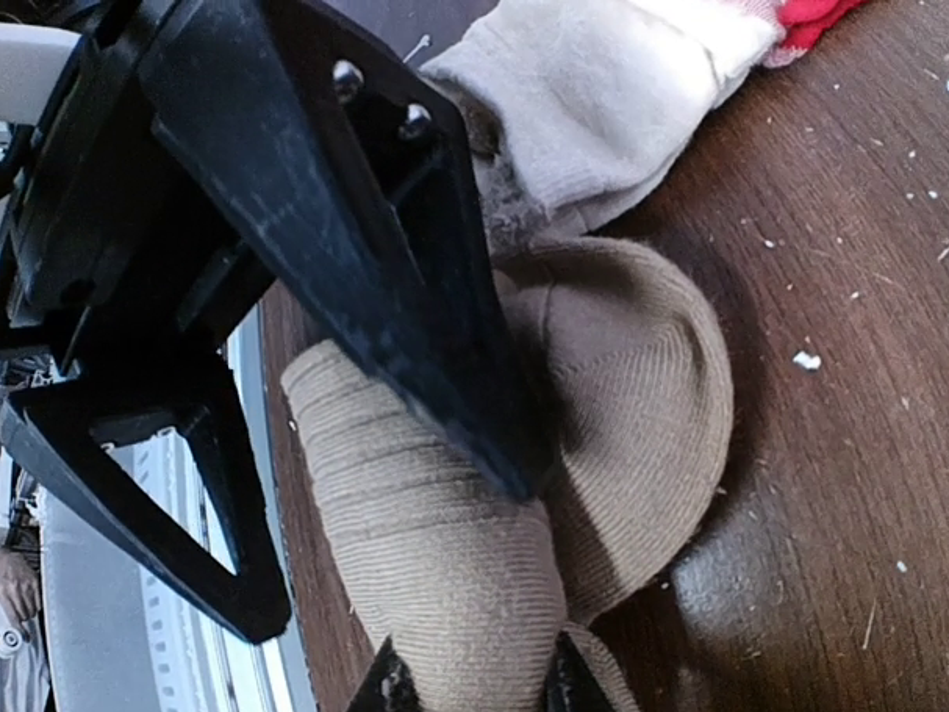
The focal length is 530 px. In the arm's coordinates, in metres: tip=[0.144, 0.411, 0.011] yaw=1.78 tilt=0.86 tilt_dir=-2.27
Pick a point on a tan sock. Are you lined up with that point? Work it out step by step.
Tan sock: at (436, 534)
Going straight down, the gripper lands at: (504, 648)
Gap right in the image ≈ 0.010 m (measured in the arm's xy plane; from this camera angle, the point appears left of the landing spot)
Gap up in the image ≈ 0.027 m
Image right, in the arm's axes = (cos(yaw), sin(yaw)) = (cos(1.78), sin(1.78)) = (-0.208, 0.978)
Image up, in the arm's axes = (-sin(yaw), cos(yaw)) = (-0.978, -0.208)
Move = gap right · image right + gap up · image up = 0.010 · (-0.208, 0.978) + 0.027 · (-0.978, -0.208) = (-0.028, 0.004) m
Goal = tip + move = (0.144, 0.411) + (-0.028, 0.004) = (0.116, 0.415) m
Distance to move = √((-0.028)² + 0.004²) = 0.028 m
Lined up (within 0.02 m)? 0.028 ≥ 0.02, so no
